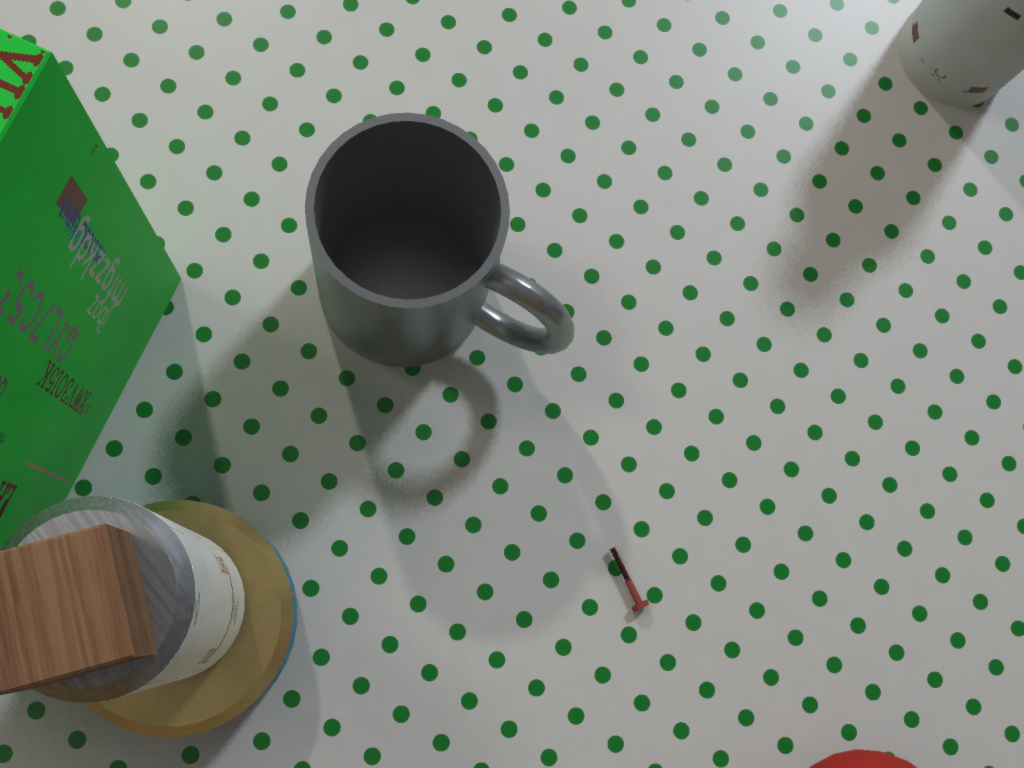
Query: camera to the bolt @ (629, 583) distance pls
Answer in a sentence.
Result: The camera sees the bolt @ (629, 583) at a depth of 0.502 m.
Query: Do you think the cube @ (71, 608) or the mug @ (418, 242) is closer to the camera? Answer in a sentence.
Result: The cube @ (71, 608) and the mug @ (418, 242) differ in depth, and the closer of them is the cube.
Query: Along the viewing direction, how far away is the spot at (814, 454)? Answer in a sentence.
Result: Seen from the camera, the spot at (814, 454) lies at a depth of 0.525 m.
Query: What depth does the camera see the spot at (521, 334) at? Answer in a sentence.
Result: The distance from the camera to the spot at (521, 334) is 0.488 m.
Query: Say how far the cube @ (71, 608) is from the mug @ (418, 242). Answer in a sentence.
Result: Between the cube @ (71, 608) and the mug @ (418, 242), the distance is 0.262 m.
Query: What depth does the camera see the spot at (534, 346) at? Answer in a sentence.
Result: The distance from the camera to the spot at (534, 346) is 0.482 m.
